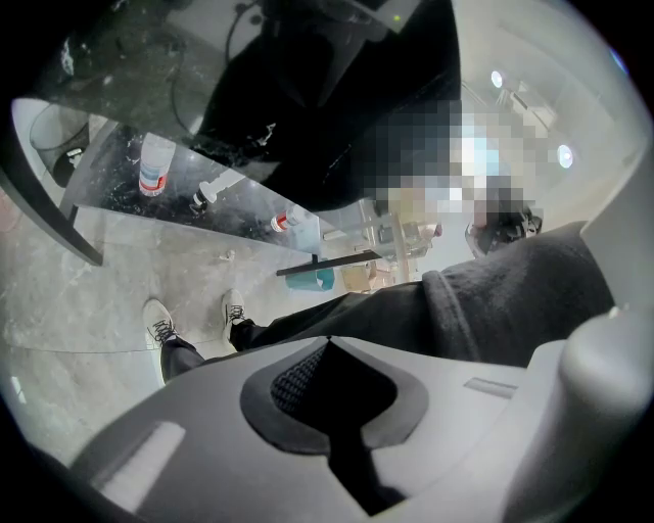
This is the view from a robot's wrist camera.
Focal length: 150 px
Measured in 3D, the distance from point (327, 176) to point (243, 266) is 82 cm.
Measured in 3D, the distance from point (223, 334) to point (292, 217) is 62 cm.
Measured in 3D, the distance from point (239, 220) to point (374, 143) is 47 cm.
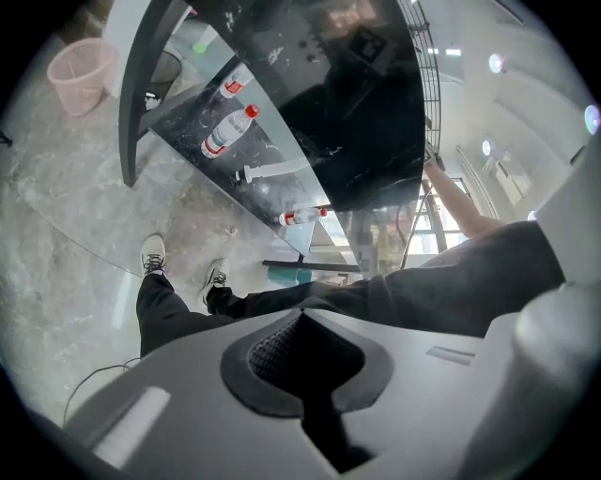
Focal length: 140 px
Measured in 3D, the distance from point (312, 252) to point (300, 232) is 87 cm.
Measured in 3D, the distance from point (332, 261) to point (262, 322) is 186 cm.
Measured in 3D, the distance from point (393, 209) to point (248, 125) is 37 cm.
